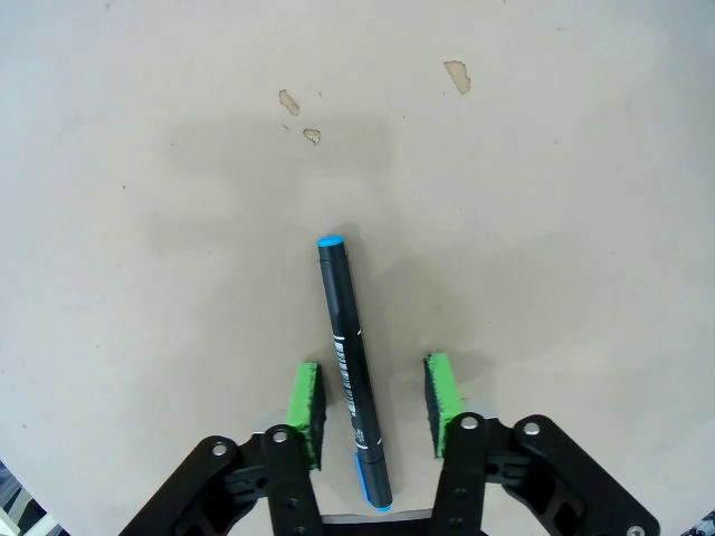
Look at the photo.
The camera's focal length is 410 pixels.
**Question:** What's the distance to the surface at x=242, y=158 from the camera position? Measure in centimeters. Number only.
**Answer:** 13.0

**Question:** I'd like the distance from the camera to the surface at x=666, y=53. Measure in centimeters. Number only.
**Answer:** 11.2

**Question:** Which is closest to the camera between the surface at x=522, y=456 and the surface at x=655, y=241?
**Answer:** surface at x=522, y=456

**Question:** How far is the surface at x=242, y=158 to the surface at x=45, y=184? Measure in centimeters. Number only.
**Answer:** 9.3

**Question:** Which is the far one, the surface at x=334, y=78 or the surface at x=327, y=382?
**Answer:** surface at x=327, y=382

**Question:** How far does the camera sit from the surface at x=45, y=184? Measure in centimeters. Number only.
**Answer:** 13.2

